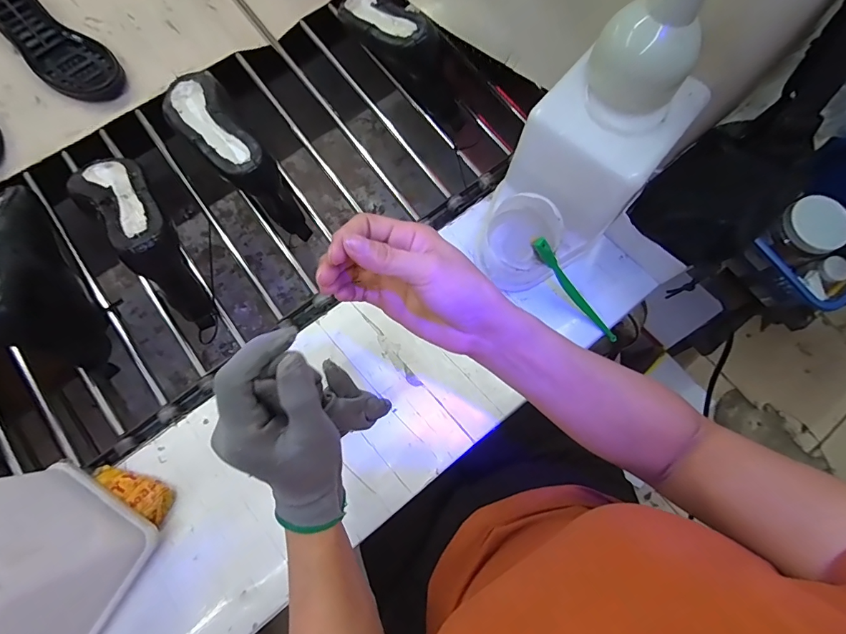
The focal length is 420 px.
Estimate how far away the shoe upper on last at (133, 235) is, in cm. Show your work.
Edges: (103, 159), (201, 332)
Physical size across the view ≈ 24.9 cm
Size in the image = √((201 − 103)² + (332 − 159)²) = 199 px
Depth = focal length × physical size / size in the image = 420 × 24.9 / 199 = 52.6 cm
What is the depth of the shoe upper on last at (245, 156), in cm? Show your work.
Edges: (168, 86), (311, 234)
Physical size across the view ≈ 28.6 cm
Size in the image = √((311 − 168)² + (234 − 86)²) = 206 px
Depth = focal length × physical size / size in the image = 420 × 28.6 / 206 = 58.3 cm
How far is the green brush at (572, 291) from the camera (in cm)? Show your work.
Edges: (535, 238), (611, 342)
Physical size across the view ≈ 15.0 cm
Size in the image = √((611 − 535)² + (342 − 238)²) = 129 px
Depth = focal length × physical size / size in the image = 420 × 15.0 / 129 = 48.8 cm
